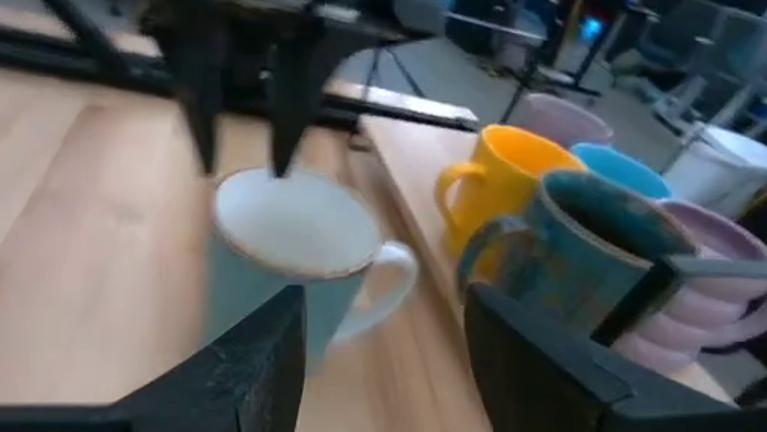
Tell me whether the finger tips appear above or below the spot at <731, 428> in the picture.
above
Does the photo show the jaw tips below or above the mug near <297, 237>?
below
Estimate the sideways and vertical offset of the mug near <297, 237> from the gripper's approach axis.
3.6 cm left; 4.3 cm down
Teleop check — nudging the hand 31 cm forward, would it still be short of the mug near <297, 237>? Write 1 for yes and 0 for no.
0
